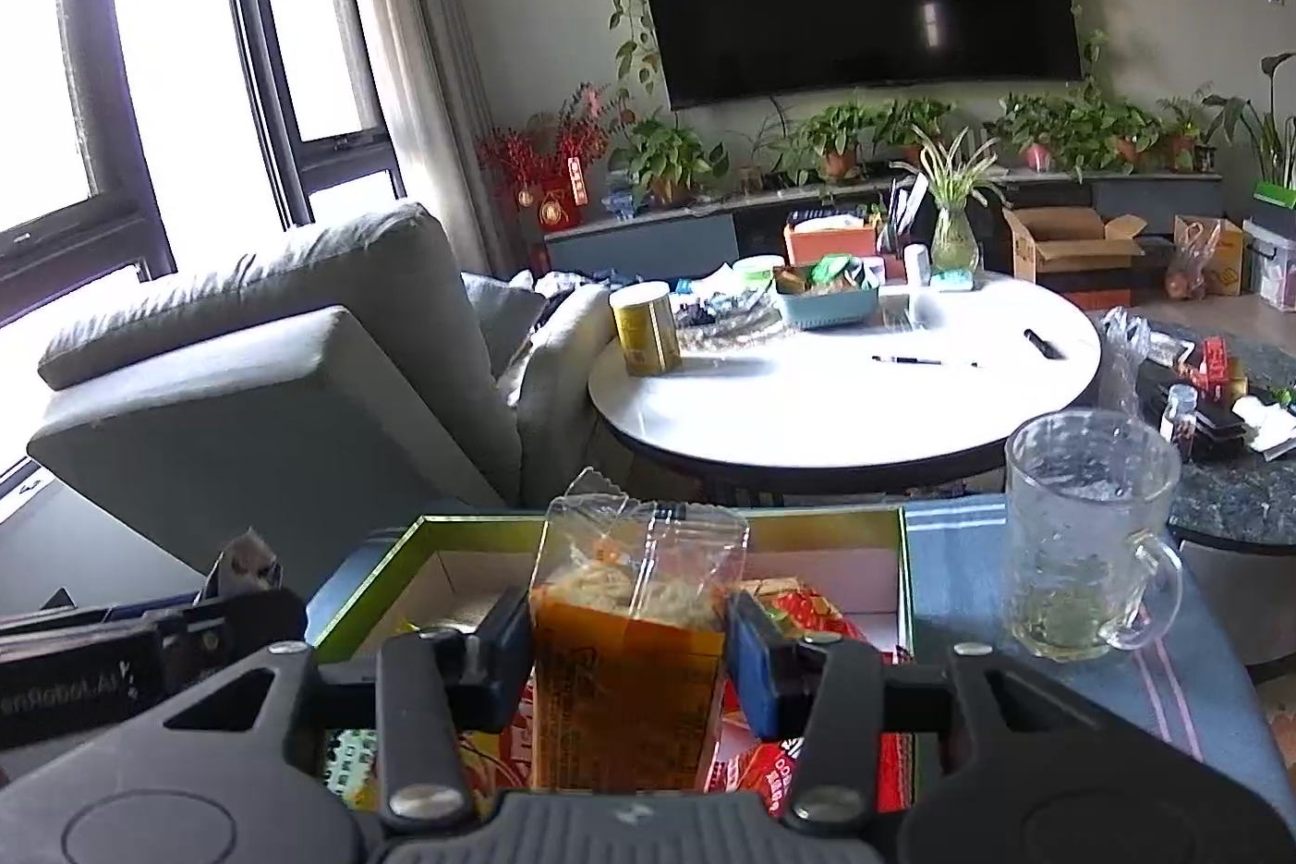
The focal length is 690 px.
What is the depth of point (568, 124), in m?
2.044
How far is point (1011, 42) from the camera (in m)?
1.720
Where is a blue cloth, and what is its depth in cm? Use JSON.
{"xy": [1176, 656], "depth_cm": 22.3}
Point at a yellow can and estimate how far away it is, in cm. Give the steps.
Pixel: (647, 330)
Endpoints: (617, 335), (674, 324)
Span in pixels = √((674 − 617)² + (335 − 324)²) = 58 px
Actual span ≈ 7.5 cm
Distance from the camera = focal length × actual span ÷ span in pixels = 690 × 7.5 ÷ 58 = 89.2 cm
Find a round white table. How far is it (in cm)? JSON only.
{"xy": [843, 408], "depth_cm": 69.2}
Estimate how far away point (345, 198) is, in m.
1.793
